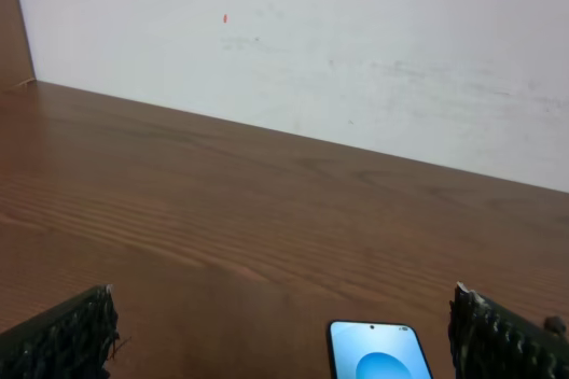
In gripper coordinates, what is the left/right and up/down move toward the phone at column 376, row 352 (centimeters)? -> Right 6.8cm, then down 16.4cm
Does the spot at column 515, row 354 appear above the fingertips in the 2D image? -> No
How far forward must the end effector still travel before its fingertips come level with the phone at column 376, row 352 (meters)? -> 0.116m
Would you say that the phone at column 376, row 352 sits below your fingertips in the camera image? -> Yes
